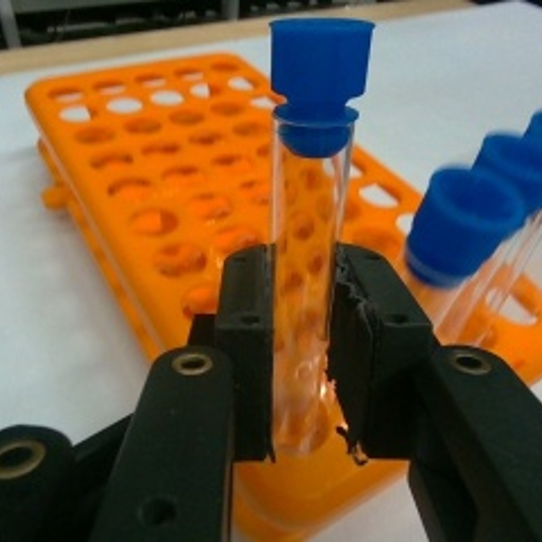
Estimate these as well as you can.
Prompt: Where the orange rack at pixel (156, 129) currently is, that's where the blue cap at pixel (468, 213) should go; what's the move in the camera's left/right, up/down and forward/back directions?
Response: 0.085 metres to the left, 0.057 metres up and 0.145 metres forward.

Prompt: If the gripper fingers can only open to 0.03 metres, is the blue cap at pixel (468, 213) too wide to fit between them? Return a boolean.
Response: False

